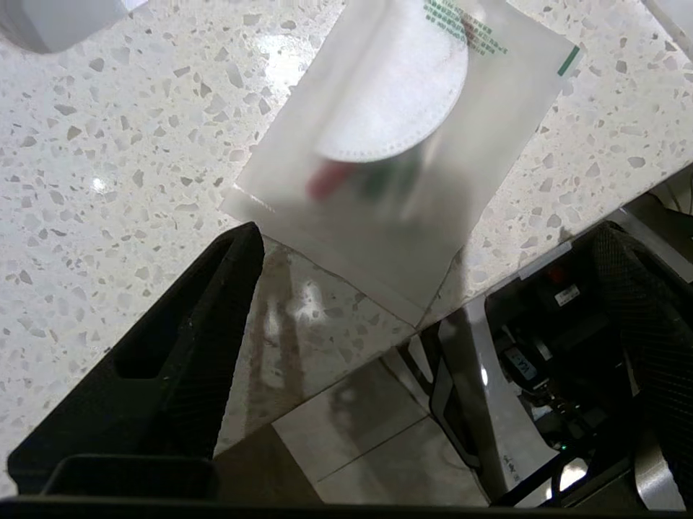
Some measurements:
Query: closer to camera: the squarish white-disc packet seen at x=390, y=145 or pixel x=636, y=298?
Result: pixel x=636, y=298
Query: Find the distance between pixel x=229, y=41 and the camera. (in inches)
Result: 5.7 inches
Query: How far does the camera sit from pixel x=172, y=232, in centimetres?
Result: 15.0 centimetres
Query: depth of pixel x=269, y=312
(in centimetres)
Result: 15.0 centimetres
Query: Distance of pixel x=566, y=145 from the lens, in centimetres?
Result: 14.3 centimetres
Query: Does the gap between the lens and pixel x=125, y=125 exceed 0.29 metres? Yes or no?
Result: no
